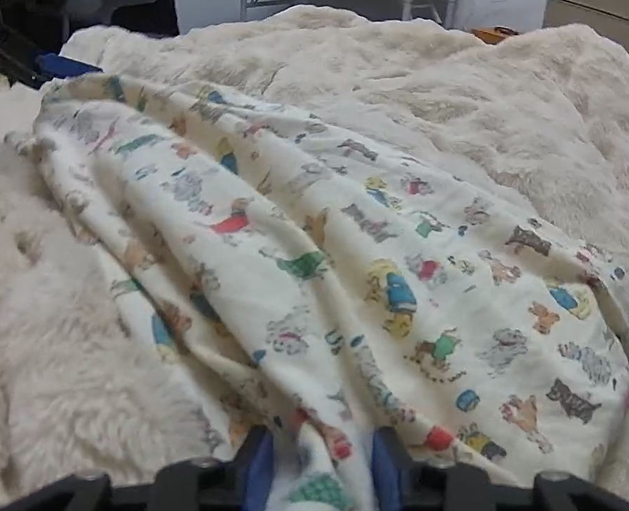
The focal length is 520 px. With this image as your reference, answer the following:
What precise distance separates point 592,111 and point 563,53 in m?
0.142

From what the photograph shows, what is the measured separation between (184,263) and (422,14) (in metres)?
2.230

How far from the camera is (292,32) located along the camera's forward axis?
3.815 ft

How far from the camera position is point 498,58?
715mm

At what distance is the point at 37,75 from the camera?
36.6 cm

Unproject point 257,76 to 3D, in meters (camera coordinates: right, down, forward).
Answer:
(-0.099, -0.314, 0.878)

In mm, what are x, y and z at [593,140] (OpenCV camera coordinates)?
(340, -151, 575)

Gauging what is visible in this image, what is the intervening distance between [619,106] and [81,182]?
66.4 cm

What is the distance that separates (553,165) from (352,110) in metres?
0.223

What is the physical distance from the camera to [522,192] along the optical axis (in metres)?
0.423

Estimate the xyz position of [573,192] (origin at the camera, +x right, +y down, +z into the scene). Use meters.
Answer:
(0.220, -0.059, 0.411)

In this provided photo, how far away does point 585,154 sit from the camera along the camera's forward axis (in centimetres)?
49.6

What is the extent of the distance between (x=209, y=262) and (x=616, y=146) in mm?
578

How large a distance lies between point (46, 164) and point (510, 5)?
2.222 metres

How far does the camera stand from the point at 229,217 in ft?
0.631

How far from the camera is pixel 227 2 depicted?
267.1cm

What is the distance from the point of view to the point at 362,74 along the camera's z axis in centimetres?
103.8

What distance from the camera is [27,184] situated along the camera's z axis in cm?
27.4
